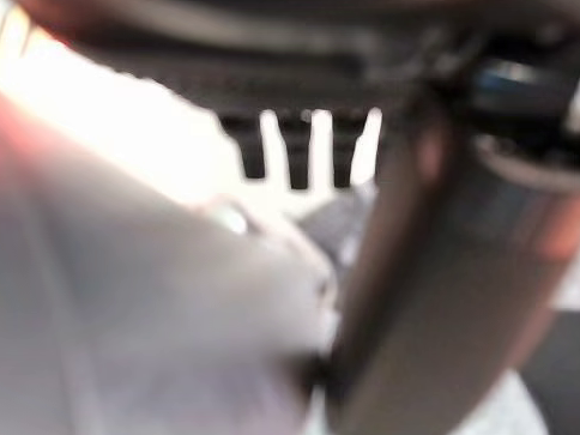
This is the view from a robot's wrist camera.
[request] Compute the depth of pixel (50, 422) in camera coordinates. Give it in m. Number only.
[reply] 0.075
[request] How far is it from pixel (316, 101) over to pixel (415, 339) (m)? Number only.
[reply] 0.046
[request] Check: pixel (289, 390) nearer than 0.064 metres to camera? Yes or no?
[reply] No
[request] how far away is pixel (415, 339) from the camera in this shot
Give it in m. Number only.
[reply] 0.064
[request] Distance from pixel (145, 403) to pixel (50, 422) (m)? Number only.
[reply] 0.017
[request] Checking: how far is pixel (247, 258) from my camera right now (m)? Number only.
[reply] 0.114
[request] How much is the distance from pixel (289, 390) to pixel (55, 337) (m)? Number only.
[reply] 0.057
